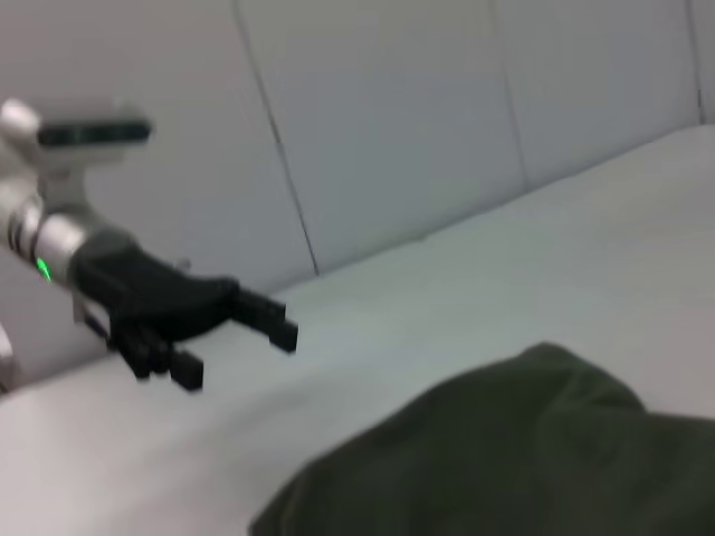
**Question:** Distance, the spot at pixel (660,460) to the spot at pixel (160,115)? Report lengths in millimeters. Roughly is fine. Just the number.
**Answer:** 705

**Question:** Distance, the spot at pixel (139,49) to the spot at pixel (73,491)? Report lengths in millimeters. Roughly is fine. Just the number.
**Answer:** 537

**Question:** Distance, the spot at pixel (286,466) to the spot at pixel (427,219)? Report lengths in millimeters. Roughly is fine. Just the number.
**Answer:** 615

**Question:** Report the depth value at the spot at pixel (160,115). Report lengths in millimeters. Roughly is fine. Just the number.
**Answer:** 862

